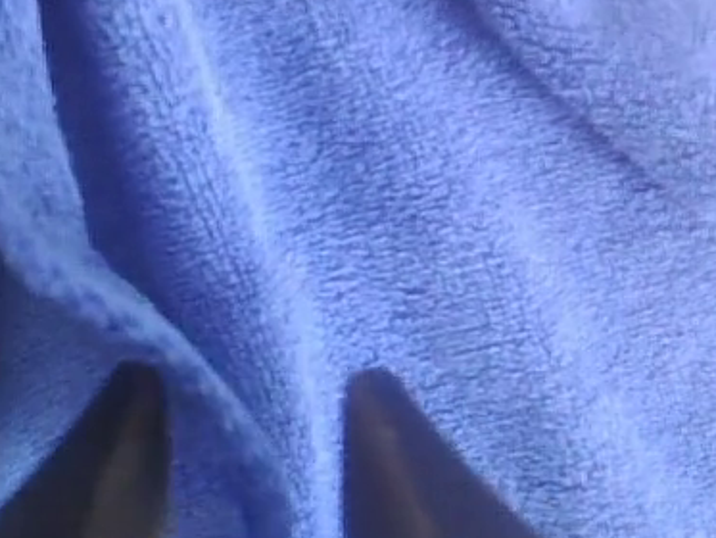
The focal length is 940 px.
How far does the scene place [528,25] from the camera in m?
0.14

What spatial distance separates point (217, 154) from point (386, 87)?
0.105ft

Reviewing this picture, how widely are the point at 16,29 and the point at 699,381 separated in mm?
119

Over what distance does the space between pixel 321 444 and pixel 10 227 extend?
0.05m

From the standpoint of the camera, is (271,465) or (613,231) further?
(613,231)

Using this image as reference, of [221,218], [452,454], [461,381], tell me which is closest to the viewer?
[452,454]

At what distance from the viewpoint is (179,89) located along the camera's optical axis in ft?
0.38

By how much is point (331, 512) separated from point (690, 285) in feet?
0.23

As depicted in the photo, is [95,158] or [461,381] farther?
[461,381]

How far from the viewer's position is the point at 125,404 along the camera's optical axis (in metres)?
0.10

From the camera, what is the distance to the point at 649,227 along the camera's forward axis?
0.16m

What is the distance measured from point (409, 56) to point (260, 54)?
2.3 cm

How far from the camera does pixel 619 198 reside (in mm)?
155

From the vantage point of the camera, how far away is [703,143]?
15.3cm

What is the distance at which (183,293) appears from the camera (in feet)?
0.39

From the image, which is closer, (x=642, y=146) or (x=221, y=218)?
(x=221, y=218)

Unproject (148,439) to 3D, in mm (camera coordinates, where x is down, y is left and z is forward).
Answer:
(17, 21, 95)

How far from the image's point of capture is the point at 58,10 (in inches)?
4.21

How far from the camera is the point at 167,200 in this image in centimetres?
11.6

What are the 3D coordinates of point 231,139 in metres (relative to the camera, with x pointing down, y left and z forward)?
(-0.017, 0.017, 0.125)

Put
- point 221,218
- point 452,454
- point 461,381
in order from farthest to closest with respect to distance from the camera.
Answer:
point 461,381 > point 221,218 > point 452,454

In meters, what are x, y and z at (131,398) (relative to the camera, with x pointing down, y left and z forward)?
(0.014, 0.025, 0.103)

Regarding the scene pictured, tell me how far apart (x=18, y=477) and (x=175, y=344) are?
2.6 cm
